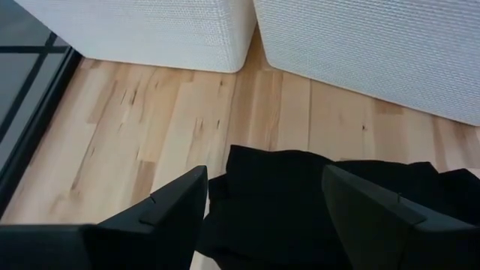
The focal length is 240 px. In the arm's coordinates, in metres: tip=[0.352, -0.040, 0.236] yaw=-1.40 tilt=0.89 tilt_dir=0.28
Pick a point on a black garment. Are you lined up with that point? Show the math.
Black garment: pixel (268, 229)
Spot straight below the gripper: (273, 235)
Error right in the image ≈ -0.004 m
Error up in the image ≈ 0.006 m
Image right, in the arm's axes = (cos(yaw), sin(yaw)) = (cos(-1.40), sin(-1.40)) = (0.170, -0.985)
Image up, in the arm's axes = (-sin(yaw), cos(yaw)) = (0.985, 0.170)
Move = error right × image right + error up × image up = -0.004 × (0.170, -0.985) + 0.006 × (0.985, 0.170) = (0.005, 0.005) m
New position = tip + move = (0.352, -0.040) + (0.005, 0.005) = (0.357, -0.035) m
Distance to move = √(0.005² + 0.005²) = 0.007 m
Lined up (within 0.02 m)? 0.007 < 0.02, so yes
